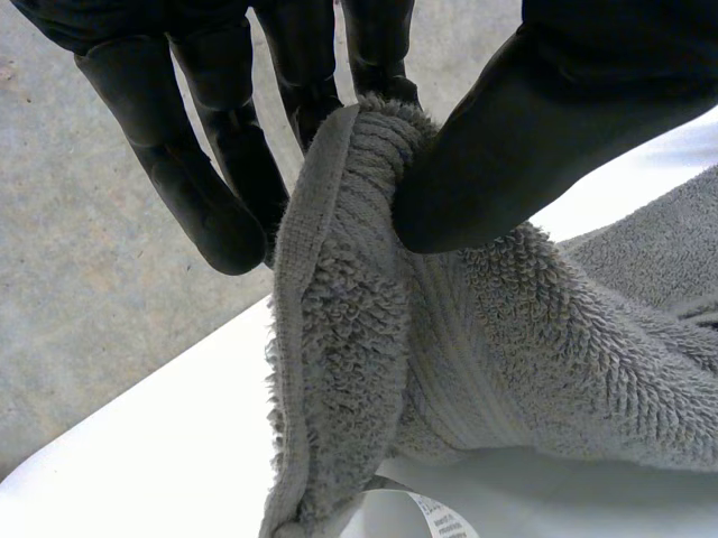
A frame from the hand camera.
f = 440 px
**Depth-wise, which is further back, pixel [444, 22] or pixel [52, 335]?**
Pixel [444, 22]

**I'm wondering how far pixel [444, 22] is from pixel [64, 130]. I need it in cm.**
59.4 centimetres

**distance camera pixel [100, 424]
I need it in cm.**
56.9 centimetres

**Pixel [129, 182] — depth (cm)?**
58.6 centimetres

**What's the distance from my viewpoint to pixel [64, 130] (cm)?**
54.8 centimetres

**Judge whether pixel [155, 497] lies more than 80 centimetres away from the camera. Yes or no?**
No

